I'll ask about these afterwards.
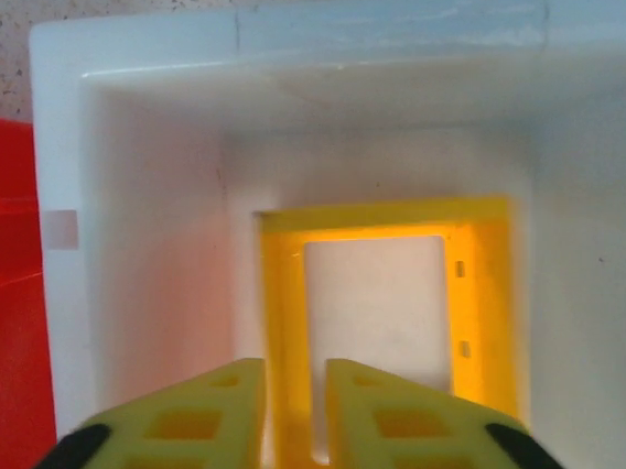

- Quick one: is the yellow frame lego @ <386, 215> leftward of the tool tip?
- no
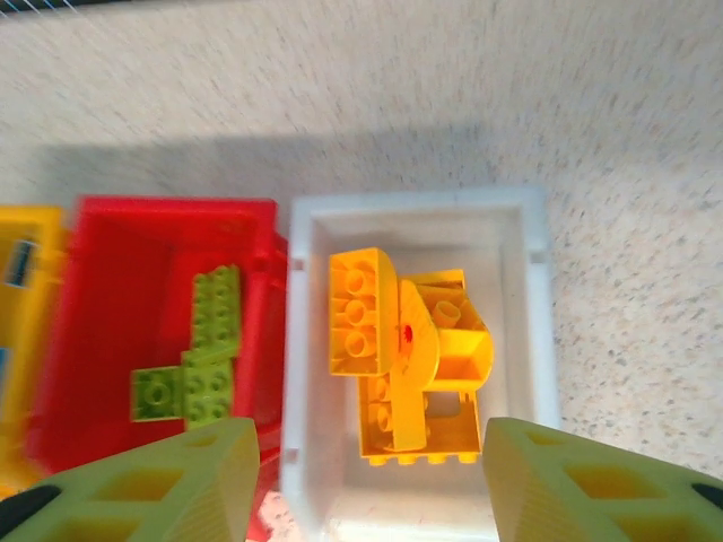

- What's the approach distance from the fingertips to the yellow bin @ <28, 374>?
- 11.7 centimeters
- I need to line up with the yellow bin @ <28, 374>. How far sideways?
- left 18.0 centimeters
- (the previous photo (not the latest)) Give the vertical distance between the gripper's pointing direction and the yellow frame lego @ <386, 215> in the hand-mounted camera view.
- up 2.6 centimeters
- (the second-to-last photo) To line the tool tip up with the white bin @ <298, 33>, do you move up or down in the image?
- up
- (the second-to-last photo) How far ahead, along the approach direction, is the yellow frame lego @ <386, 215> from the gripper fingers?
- 2.8 centimeters
